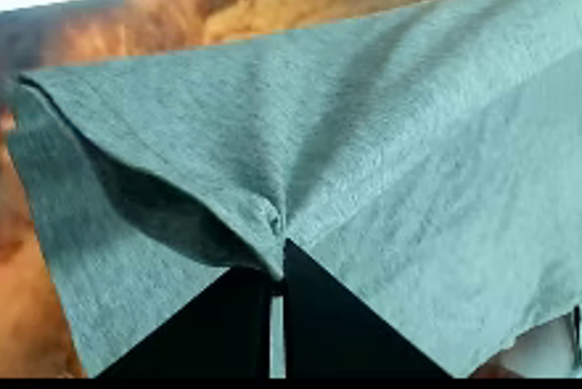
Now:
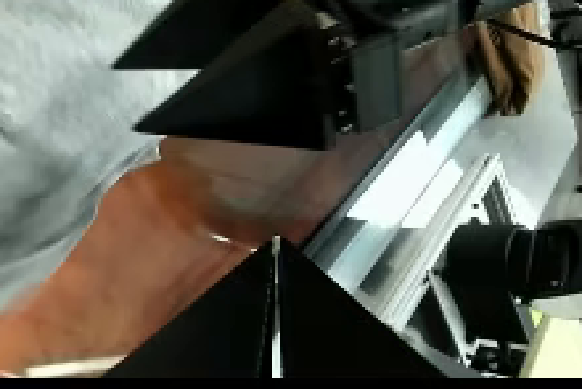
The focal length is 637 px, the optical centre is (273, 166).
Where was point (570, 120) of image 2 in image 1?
out of view
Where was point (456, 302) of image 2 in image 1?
out of view
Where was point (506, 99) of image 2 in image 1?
out of view
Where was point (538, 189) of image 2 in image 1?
out of view
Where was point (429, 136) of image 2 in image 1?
out of view
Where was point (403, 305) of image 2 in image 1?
out of view
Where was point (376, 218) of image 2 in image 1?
out of view
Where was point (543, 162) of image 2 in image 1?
out of view
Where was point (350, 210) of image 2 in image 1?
out of view
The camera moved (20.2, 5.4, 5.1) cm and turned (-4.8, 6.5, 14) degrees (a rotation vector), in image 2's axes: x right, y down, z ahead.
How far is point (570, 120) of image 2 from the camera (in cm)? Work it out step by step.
Match in image 1: out of view, so can't triangulate
Depth by eye ≈ 111.2 cm
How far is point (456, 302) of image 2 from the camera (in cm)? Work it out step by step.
Match in image 1: out of view, so can't triangulate
Depth by eye ≈ 72.7 cm
